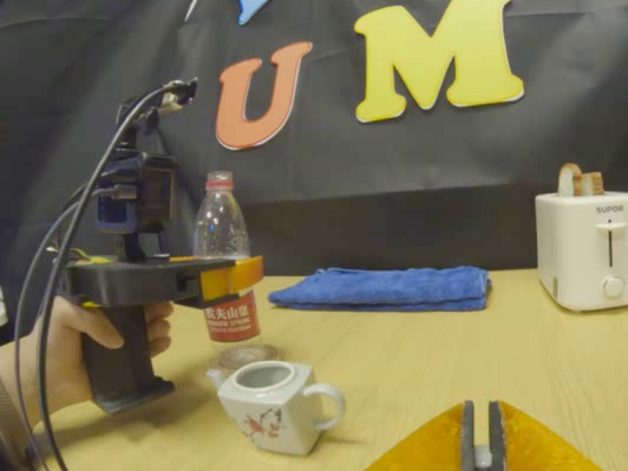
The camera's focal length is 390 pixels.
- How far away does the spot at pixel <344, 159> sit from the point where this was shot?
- Its depth is about 32.6 inches.
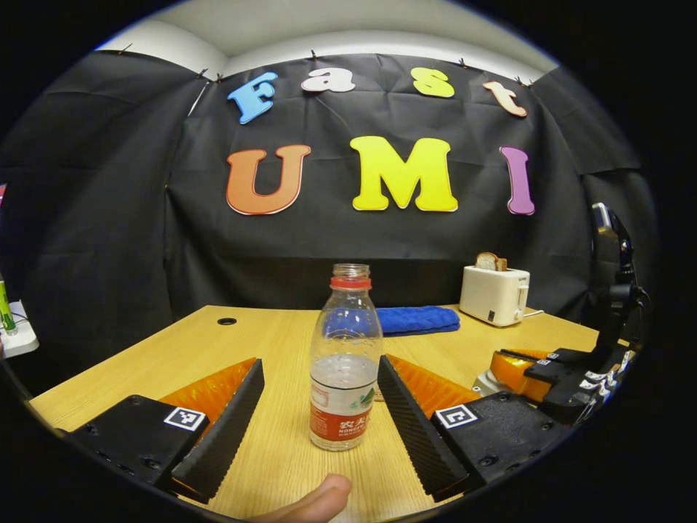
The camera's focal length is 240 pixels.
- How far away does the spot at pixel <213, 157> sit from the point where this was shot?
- Its depth is about 25.8 inches.
